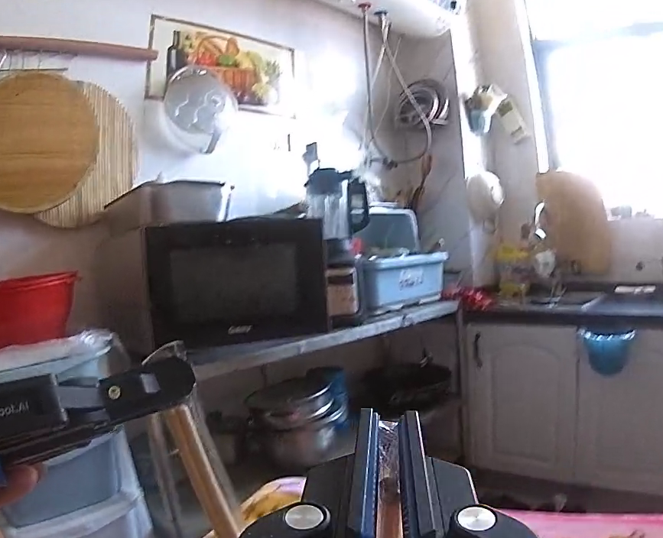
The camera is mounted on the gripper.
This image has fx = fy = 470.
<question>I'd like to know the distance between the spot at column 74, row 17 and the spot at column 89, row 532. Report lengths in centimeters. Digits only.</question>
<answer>126.8</answer>
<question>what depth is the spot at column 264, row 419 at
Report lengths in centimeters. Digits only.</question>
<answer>111.1</answer>
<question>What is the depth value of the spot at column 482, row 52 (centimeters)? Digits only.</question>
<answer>207.3</answer>
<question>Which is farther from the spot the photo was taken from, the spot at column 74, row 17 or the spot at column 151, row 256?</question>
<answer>spot at column 74, row 17</answer>
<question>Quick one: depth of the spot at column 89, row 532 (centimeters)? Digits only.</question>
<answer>71.4</answer>
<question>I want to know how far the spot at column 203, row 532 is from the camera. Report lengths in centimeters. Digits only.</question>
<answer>84.5</answer>
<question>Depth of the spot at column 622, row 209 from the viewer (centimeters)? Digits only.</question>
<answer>170.3</answer>
